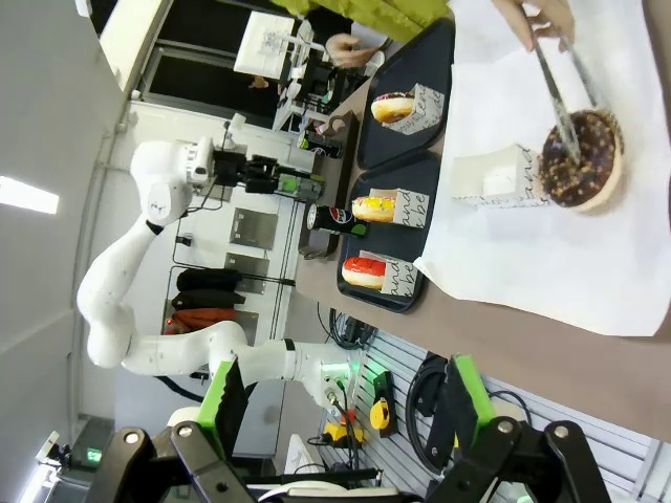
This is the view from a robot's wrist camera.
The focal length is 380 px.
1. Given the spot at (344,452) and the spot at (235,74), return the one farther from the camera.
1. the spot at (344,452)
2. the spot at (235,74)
2.
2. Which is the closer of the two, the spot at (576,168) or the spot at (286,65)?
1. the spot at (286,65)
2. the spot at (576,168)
2.
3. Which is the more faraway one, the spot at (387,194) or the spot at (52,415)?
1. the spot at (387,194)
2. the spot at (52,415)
2.
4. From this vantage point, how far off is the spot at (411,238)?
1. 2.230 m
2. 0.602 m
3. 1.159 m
2.
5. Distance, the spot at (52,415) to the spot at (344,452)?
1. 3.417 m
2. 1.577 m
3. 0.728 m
1.
